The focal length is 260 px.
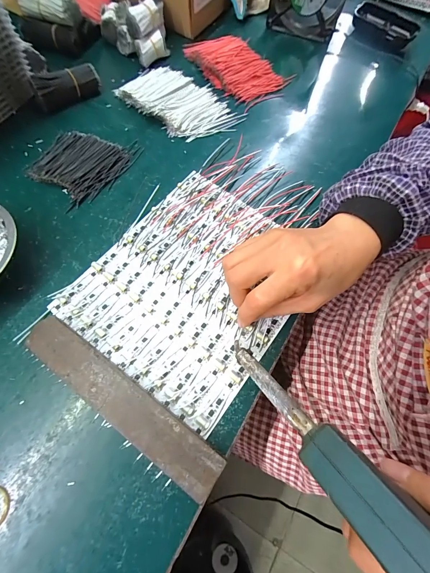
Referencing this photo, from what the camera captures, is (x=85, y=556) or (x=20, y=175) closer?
(x=85, y=556)

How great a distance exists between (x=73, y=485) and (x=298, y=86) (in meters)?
0.576

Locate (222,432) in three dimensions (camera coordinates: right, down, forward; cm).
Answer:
(0.6, 12.7, 22.7)

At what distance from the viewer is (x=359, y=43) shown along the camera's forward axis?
0.457 meters

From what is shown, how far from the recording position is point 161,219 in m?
0.304

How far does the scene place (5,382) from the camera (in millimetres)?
232

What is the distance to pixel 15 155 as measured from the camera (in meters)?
0.341

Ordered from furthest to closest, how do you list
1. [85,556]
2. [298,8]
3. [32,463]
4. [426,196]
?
[298,8] > [426,196] > [32,463] > [85,556]

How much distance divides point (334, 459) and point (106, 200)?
0.330 metres

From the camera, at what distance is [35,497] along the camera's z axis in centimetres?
20.1

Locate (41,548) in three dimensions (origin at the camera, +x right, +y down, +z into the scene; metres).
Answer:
(-0.126, 0.190, 0.190)

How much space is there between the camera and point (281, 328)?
264 mm

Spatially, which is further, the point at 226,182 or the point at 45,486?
the point at 226,182

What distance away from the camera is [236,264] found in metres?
0.221

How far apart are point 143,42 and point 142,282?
0.396m

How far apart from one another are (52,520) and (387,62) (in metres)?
0.733

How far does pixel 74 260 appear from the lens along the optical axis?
0.285m

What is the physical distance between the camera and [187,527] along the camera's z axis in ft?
0.661

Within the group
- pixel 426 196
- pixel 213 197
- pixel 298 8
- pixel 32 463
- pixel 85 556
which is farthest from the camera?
pixel 298 8

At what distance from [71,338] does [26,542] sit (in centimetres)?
14.7

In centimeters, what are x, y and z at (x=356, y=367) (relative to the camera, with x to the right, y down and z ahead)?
(16.3, 9.3, 30.3)

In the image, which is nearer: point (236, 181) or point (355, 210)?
point (355, 210)

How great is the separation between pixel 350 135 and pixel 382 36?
24.2 cm
